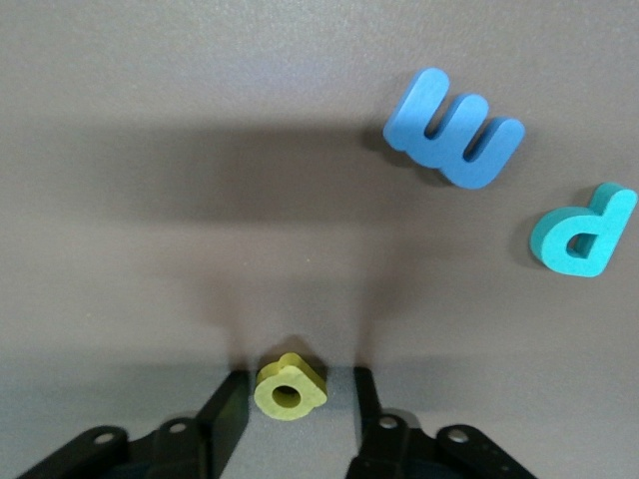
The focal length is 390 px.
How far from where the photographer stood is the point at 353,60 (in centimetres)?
10.7

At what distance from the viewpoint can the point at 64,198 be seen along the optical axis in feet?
0.390

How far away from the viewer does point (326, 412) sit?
0.158 m

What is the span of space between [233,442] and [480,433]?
87 millimetres

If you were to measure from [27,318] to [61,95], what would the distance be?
0.262 feet

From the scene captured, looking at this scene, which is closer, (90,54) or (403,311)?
(90,54)

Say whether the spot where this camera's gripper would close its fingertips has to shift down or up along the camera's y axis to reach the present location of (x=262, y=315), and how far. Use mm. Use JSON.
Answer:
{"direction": "up", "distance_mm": 36}

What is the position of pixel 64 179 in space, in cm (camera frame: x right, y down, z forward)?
(-7.8, -2.0, 11.7)

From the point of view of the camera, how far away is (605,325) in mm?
146

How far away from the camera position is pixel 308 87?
109 mm

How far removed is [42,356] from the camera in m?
0.142

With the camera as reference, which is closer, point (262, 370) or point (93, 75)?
point (93, 75)

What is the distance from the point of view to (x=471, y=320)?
0.143 metres

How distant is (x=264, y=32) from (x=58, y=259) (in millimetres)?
98

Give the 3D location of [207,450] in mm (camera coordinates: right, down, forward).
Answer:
(-34, 61, 113)

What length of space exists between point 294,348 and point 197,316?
37 millimetres

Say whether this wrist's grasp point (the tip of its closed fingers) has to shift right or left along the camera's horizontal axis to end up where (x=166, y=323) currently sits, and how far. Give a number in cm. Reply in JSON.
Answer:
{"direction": "left", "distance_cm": 4.6}

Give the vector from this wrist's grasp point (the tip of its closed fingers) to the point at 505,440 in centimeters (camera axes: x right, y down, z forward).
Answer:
(9.1, 2.4, 0.4)

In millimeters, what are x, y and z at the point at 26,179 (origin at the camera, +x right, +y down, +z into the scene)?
(-90, -20, 116)

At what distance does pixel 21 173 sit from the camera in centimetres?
11.5

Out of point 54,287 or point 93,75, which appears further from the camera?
point 54,287

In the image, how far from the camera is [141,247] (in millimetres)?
126

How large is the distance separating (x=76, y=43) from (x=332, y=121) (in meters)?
0.072

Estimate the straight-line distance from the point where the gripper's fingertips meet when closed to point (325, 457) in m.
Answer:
0.034

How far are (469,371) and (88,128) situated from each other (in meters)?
0.157
